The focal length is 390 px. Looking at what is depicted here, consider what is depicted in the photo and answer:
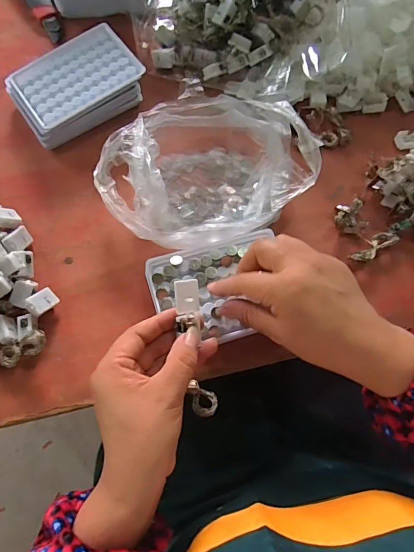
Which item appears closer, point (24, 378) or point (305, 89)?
point (24, 378)

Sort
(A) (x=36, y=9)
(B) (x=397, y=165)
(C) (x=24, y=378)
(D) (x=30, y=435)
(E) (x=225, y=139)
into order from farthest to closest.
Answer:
(D) (x=30, y=435) → (A) (x=36, y=9) → (E) (x=225, y=139) → (B) (x=397, y=165) → (C) (x=24, y=378)

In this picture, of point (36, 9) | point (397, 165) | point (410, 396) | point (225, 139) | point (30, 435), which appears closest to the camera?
point (410, 396)

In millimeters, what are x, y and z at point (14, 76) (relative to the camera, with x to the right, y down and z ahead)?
(-218, -225, 434)

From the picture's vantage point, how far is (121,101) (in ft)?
1.472

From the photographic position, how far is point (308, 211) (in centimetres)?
42.7

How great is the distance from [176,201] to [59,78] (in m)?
0.193

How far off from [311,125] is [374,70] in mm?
95

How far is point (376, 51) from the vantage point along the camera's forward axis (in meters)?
0.449

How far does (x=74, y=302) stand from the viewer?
0.381 metres

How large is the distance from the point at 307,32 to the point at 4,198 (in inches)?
15.63

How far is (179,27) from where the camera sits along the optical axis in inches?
18.44

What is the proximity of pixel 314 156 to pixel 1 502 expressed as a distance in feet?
2.877

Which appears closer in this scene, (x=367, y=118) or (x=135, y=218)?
(x=135, y=218)

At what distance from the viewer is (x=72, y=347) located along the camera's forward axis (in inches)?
14.35

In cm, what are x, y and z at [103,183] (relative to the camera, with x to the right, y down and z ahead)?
(-10.5, -9.4, 39.1)

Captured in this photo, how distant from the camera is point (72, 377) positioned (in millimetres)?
353

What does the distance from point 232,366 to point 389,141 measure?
1.057 ft

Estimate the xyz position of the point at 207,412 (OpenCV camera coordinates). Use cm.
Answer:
(0.0, 11.7, 32.9)

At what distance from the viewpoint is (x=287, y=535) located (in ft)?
0.845

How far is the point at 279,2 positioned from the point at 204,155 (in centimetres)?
19.8

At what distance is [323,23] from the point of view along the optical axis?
1.514ft

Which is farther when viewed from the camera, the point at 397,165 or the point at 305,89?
the point at 305,89
